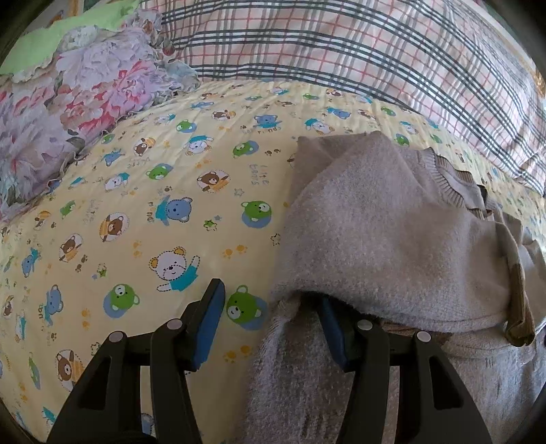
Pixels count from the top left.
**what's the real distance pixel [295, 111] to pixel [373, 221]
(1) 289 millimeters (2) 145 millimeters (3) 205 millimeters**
3

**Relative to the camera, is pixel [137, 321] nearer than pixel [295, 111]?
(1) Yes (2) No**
1

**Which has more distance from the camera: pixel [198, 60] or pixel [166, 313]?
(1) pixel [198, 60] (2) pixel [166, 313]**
1

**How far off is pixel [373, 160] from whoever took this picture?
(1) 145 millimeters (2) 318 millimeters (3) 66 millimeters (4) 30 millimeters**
1

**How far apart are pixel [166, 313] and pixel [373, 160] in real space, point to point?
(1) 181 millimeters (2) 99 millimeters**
1

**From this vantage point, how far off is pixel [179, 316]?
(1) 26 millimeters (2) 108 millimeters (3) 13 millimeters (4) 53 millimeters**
2

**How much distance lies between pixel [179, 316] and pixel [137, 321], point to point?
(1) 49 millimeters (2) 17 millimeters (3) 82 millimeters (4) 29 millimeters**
4

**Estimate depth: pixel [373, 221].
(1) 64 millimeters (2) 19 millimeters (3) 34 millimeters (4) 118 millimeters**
4

